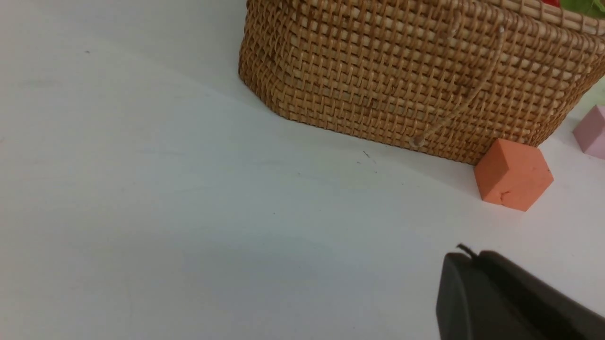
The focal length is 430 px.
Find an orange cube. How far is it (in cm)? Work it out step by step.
Position in the image: (513, 174)
Endpoints: (505, 206), (521, 144)
Apparent size = √((521 - 505)² + (206 - 144)²) = 64 px
Actual size ≈ 4.7 cm
Distance = focal length × actual size / apparent size = 430 × 4.7 / 64 = 31.6 cm
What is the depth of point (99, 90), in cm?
28.6
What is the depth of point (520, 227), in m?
0.313
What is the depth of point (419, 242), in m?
0.274
